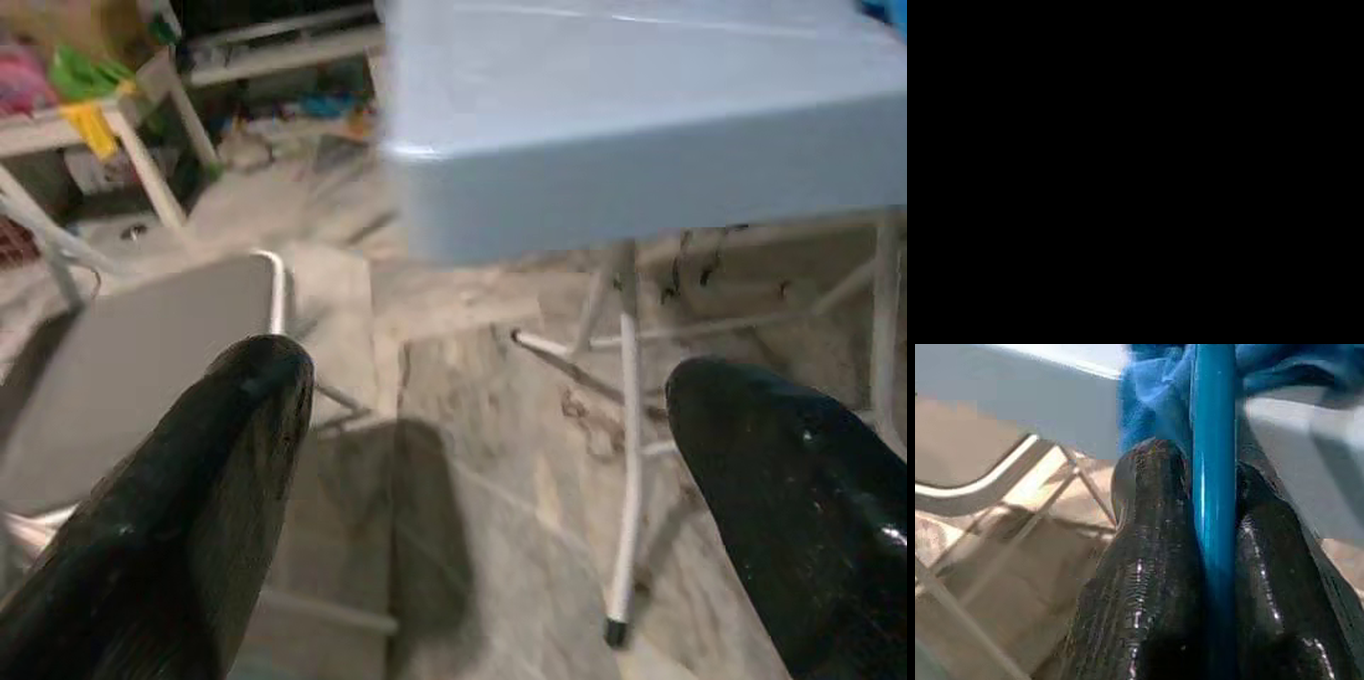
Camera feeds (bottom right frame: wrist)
How far into the scene is pixel 1022,354, counting from the camera in centimetres? Return JSON. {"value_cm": 20.7}
How far from the camera would you say pixel 1214,583 is in centimetres? Return JSON. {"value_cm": 6.9}
Which lies at the greater depth: pixel 998,404 or pixel 1235,493? Return JSON. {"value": "pixel 998,404"}
Which is closest to the camera between pixel 1153,446 and pixel 984,520? Return JSON. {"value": "pixel 1153,446"}
how far is it pixel 1283,525 to pixel 1022,354
I need it in centimetres. Return JSON. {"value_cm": 16.6}
